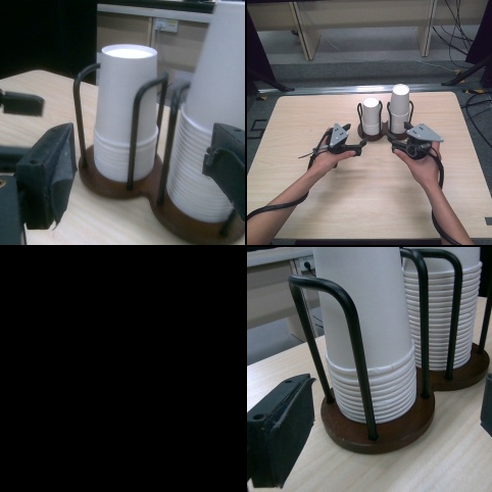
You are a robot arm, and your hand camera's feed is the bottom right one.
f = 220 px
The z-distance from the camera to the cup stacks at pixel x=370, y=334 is 0.15 m.
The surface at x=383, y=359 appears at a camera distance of 0.16 m.
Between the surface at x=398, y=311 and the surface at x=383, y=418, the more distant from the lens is the surface at x=383, y=418.
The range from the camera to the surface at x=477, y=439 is 0.17 m.
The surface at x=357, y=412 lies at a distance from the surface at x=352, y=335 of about 0.08 m.
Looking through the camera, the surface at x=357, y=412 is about 0.18 m away.
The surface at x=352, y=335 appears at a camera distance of 0.12 m.
